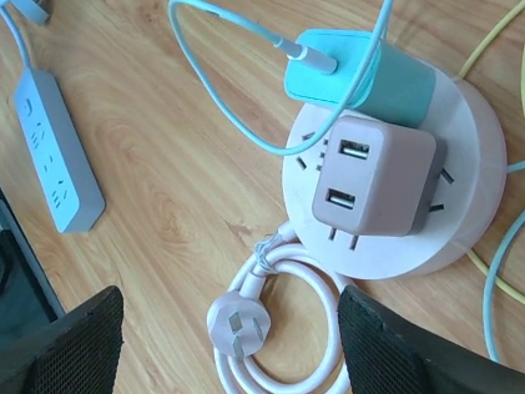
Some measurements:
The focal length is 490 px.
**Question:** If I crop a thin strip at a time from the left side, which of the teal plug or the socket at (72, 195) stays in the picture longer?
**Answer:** the teal plug

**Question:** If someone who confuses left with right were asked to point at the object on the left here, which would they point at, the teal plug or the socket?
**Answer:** the teal plug

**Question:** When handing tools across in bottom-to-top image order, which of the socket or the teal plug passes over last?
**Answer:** the teal plug

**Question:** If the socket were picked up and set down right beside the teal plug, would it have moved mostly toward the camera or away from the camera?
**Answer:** toward the camera

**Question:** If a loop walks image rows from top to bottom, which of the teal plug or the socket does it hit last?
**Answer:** the socket

